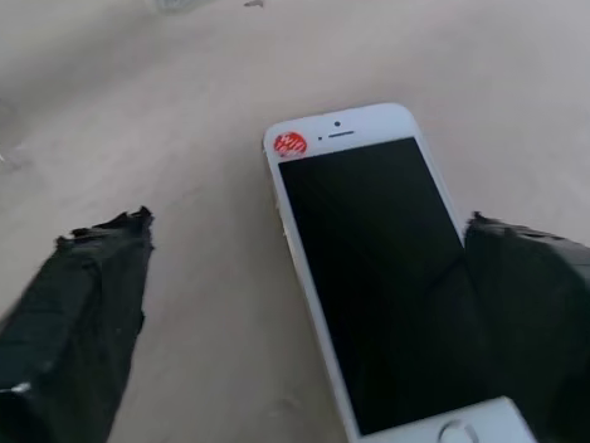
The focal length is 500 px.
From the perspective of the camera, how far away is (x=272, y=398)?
0.136 metres

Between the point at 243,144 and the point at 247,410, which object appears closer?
the point at 247,410

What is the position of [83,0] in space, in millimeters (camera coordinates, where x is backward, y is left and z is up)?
(-202, 91, 95)

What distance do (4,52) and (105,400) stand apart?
172 millimetres

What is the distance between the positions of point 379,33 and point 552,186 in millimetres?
89

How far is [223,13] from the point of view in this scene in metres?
0.203

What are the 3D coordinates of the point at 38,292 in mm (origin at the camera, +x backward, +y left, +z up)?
(-63, 34, -9)

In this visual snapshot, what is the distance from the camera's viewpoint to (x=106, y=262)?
0.239ft

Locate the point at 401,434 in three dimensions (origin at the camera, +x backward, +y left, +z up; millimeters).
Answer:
(-128, -26, -53)

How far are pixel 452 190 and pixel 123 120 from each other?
11.9 cm

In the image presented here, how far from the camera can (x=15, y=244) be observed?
0.154 meters

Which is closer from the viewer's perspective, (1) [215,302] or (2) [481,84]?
(1) [215,302]

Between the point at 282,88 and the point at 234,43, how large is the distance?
30 millimetres

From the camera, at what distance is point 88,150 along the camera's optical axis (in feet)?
0.561

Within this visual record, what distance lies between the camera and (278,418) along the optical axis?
134mm

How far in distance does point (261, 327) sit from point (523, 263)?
0.082 metres

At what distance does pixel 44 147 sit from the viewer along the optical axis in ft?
0.557

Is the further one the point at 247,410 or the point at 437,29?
the point at 437,29

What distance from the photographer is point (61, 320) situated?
0.198ft

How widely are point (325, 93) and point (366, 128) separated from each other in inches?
0.96

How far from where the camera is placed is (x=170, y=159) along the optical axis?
17.2 centimetres
